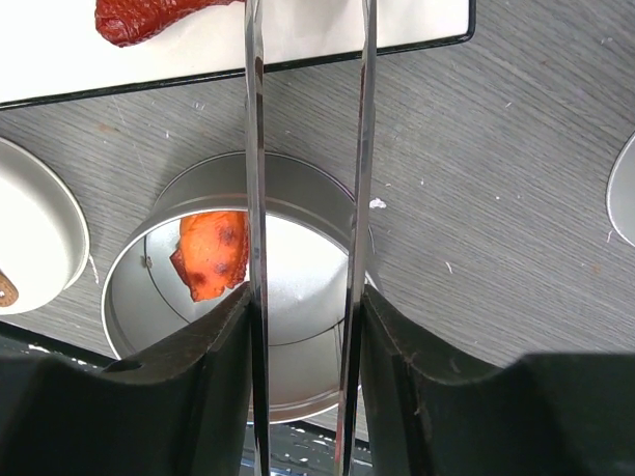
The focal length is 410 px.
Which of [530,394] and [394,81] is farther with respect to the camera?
[394,81]

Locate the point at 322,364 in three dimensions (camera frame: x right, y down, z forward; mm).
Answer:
(3, 79, 254)

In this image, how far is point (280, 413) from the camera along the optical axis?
8.99 inches

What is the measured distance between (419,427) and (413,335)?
0.037m

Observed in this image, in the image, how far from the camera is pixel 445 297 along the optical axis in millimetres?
264

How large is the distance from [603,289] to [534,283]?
0.047 meters

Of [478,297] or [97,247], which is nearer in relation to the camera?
[97,247]

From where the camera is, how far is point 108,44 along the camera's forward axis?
0.168 m

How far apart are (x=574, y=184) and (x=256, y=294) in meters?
0.193

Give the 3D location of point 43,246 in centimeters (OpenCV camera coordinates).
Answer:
(-14.7, 0.4, 21.4)

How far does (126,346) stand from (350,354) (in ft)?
0.433

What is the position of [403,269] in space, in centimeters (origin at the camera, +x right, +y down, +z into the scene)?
(5.3, 1.9, 25.2)

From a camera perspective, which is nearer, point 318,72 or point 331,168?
point 318,72

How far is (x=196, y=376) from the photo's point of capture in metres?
0.068

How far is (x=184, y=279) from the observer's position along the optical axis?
0.231 meters

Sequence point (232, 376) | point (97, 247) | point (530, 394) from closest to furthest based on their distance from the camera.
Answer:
point (530, 394) → point (232, 376) → point (97, 247)

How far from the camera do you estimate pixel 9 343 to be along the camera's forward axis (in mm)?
277

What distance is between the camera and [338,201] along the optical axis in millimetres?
207

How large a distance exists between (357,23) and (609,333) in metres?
0.270

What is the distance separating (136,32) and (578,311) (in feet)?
0.984

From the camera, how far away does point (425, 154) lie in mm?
215

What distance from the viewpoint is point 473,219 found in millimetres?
235

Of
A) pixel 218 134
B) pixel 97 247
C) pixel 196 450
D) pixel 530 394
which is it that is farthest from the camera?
pixel 97 247
